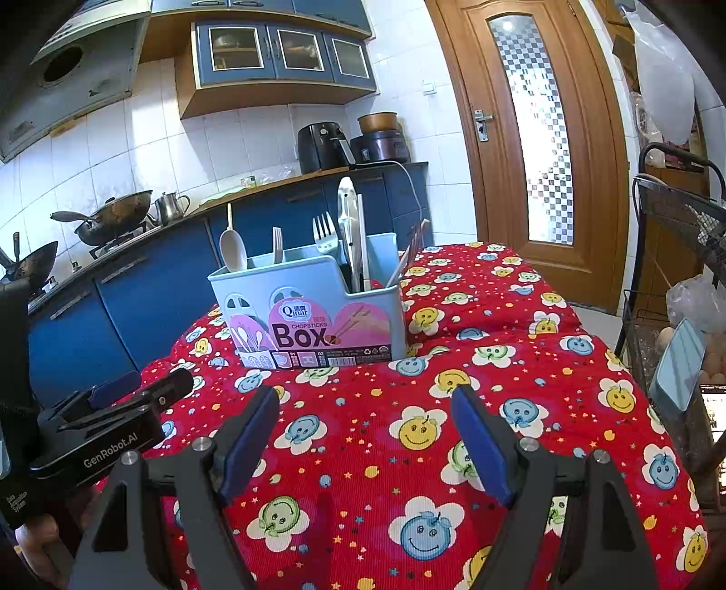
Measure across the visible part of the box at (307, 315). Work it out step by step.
Real size ≈ 12.6 cm
Edges: (299, 248), (315, 368)
Size in pixels = √((315 - 299)² + (368 - 248)²) = 121 px
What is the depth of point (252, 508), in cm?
13.9
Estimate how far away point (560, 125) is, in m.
0.837
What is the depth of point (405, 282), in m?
0.402
